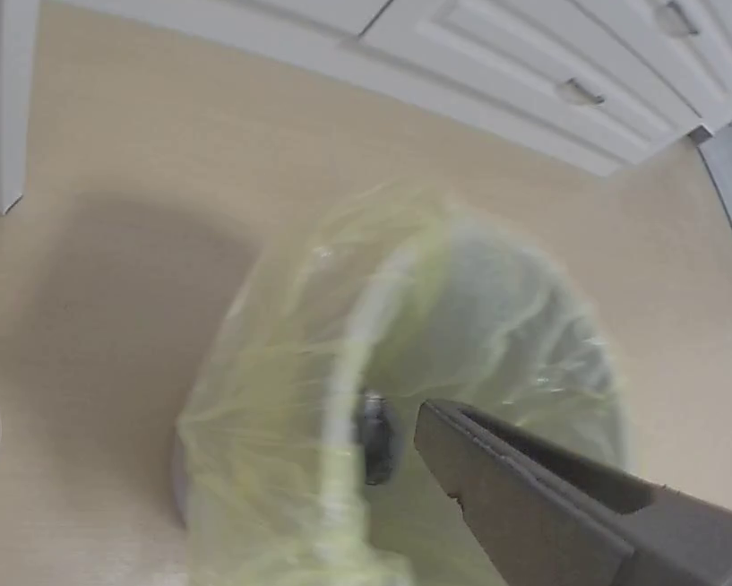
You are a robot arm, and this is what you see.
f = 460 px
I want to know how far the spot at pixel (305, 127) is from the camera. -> ~52.8 cm
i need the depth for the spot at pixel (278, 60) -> ~53.5 cm
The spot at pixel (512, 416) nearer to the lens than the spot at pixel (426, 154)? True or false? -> true
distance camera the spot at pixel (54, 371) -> ~29.5 cm
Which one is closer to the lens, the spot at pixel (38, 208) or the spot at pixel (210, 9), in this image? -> the spot at pixel (38, 208)
